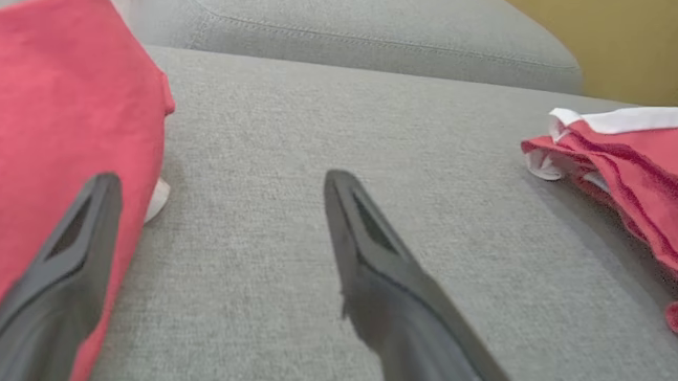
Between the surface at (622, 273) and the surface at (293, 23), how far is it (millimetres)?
414
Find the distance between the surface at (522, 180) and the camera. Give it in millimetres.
300
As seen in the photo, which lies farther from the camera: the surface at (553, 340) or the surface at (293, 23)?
surface at (293, 23)
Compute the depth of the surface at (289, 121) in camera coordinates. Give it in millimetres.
285
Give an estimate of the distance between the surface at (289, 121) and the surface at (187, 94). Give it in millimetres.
61
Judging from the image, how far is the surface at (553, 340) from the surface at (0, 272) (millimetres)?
190
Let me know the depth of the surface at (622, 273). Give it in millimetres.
259
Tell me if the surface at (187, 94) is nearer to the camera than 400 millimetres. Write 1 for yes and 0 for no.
1
